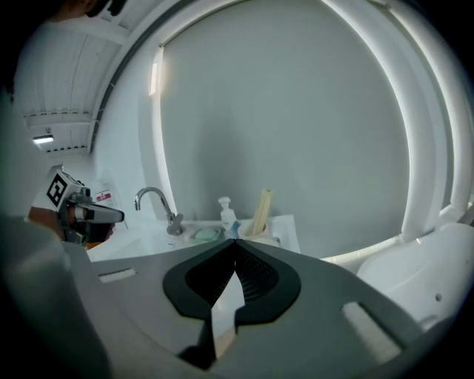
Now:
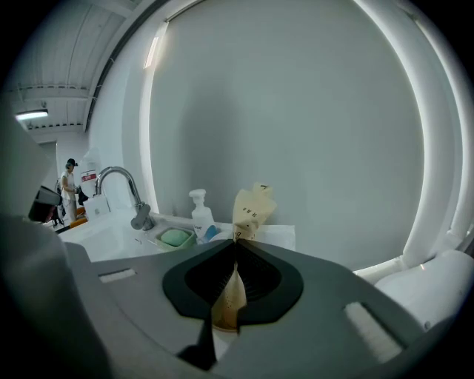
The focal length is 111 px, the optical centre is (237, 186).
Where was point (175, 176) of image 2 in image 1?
[194, 188]
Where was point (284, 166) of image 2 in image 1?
[282, 172]
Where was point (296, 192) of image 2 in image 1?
[293, 190]
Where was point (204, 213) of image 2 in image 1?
[229, 213]
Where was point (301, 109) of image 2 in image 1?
[290, 126]
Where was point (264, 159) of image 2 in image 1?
[266, 168]
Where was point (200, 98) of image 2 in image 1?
[208, 123]
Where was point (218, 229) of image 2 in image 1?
[239, 224]
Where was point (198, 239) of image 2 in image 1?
[226, 232]
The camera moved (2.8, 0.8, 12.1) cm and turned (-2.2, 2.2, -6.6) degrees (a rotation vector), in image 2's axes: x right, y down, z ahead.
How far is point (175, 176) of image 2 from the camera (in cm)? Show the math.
Match in image 1: (194, 188)
Lens distortion: too large to triangulate
Depth ≈ 51.7 cm
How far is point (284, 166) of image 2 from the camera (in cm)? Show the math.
Match in image 1: (282, 172)
Lens distortion: small
With the camera's turn undone = (282, 172) rotated by (2.2, -2.2, 6.6) degrees = (279, 173)
Shift in y = 173 - 166 = 7 px, too small to triangulate
Depth ≈ 35.9 cm
